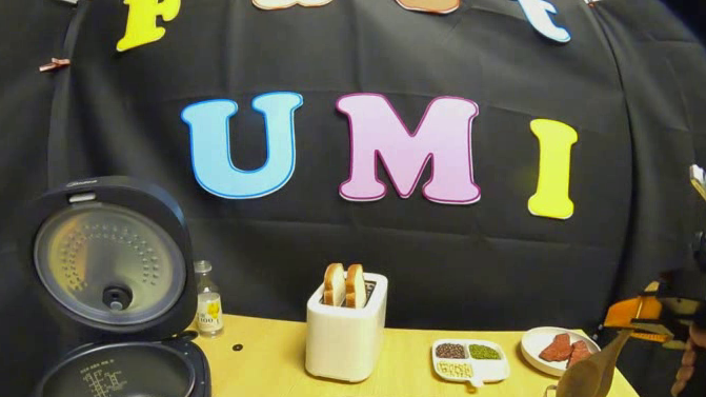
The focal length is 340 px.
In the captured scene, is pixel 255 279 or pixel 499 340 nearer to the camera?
pixel 499 340

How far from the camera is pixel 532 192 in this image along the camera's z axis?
77.7cm

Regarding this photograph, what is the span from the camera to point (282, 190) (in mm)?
820

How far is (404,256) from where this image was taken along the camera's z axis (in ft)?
2.63

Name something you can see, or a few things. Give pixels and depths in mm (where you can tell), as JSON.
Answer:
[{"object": "wooden spoon", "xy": [586, 383]}, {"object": "small bottle", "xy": [207, 299], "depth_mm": 668}, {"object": "divided dish", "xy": [470, 360], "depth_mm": 569}, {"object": "white toaster", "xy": [347, 339], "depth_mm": 503}, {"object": "rice cooker", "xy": [118, 396], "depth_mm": 314}]

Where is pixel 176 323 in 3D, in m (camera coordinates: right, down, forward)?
(-0.233, 0.185, 0.372)

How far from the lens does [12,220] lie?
606mm

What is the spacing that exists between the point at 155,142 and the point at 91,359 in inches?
28.93

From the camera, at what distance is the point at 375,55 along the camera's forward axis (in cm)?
79.2

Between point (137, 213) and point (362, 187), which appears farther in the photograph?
point (362, 187)

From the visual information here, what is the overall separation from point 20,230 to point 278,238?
2.008 ft

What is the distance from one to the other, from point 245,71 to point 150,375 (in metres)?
0.84

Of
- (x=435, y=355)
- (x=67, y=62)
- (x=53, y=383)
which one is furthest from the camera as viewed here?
(x=67, y=62)

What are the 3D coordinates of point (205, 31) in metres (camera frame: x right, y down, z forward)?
(-0.388, -0.598, 0.828)

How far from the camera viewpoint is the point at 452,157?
792 millimetres

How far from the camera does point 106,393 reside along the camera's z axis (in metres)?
0.30

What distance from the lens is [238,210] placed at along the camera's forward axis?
825 mm

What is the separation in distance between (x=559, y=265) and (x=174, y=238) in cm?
89.1
